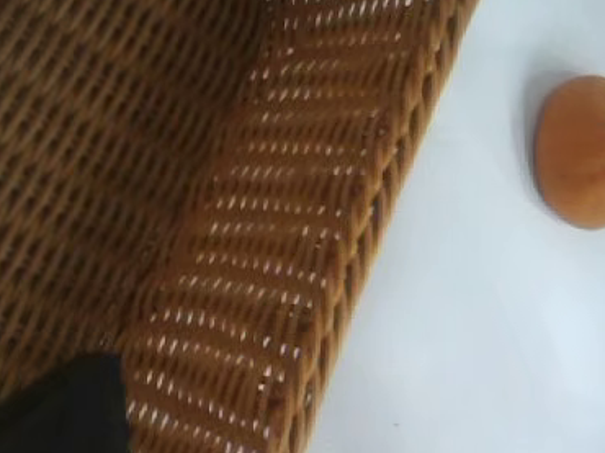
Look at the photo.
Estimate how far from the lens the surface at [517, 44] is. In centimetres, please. Somewhere near 45.1 cm.
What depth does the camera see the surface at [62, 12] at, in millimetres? The camera is 289 mm from the surface at [62, 12].
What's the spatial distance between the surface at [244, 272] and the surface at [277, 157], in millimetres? Approximately 44 mm.
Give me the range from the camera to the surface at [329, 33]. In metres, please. Depth: 0.316 m.
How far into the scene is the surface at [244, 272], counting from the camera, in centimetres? The depth is 28.2 cm.
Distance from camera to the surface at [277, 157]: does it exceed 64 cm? Nope
